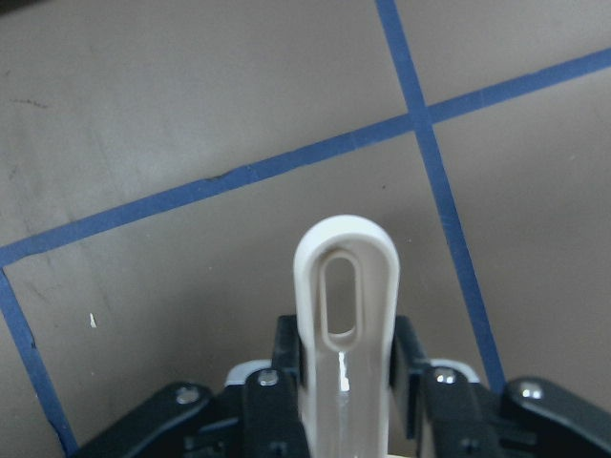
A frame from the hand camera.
[request] Find the depth of point (551, 378).
a. 16.6 centimetres
b. 25.2 centimetres
c. 10.9 centimetres
[reply] b. 25.2 centimetres
[request] Camera-to-point (431, 322) range?
a. 47.1 centimetres
b. 12.9 centimetres
c. 90.0 centimetres
d. 24.6 centimetres
[reply] d. 24.6 centimetres
[request] I want to know how far point (9, 308) is from the camera.
a. 23.6 centimetres
b. 40.2 centimetres
[reply] a. 23.6 centimetres
[request] Compute the depth of point (570, 68) in camera coordinates.
a. 10.0 centimetres
b. 15.4 centimetres
c. 6.5 centimetres
d. 23.6 centimetres
[reply] d. 23.6 centimetres
[request] Could you work out the distance between point (9, 308) and point (551, 378)?
a. 7.3 centimetres
b. 30.0 centimetres
c. 3.6 centimetres
d. 14.8 centimetres
[reply] b. 30.0 centimetres
